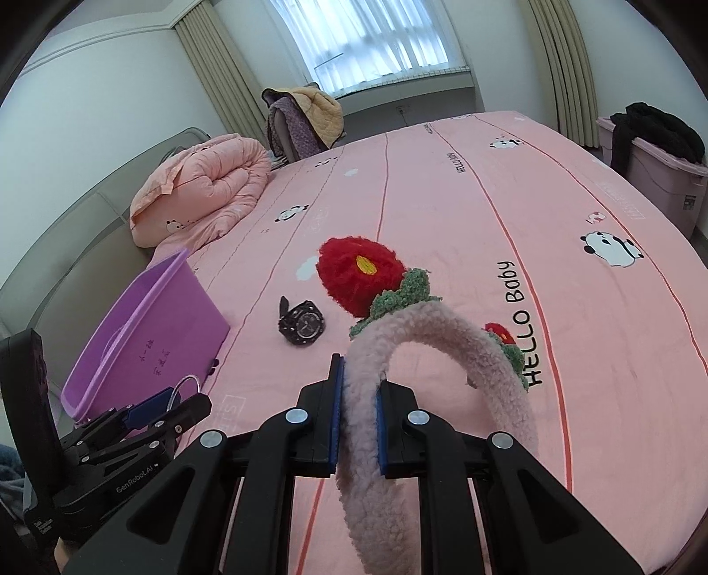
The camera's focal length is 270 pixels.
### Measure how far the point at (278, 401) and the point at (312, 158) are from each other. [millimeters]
Somewhere around 1533 millimetres.

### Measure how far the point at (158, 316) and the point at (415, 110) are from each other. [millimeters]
Somewhere around 2900 millimetres.

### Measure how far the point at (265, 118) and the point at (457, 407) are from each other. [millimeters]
Somewhere around 2550 millimetres.

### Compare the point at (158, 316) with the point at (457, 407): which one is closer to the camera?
That would be the point at (457, 407).

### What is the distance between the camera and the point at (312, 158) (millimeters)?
1482 millimetres from the camera.

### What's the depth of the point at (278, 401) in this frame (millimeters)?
That's 341 millimetres.

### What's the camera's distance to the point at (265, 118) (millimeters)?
Looks like 1904 millimetres.

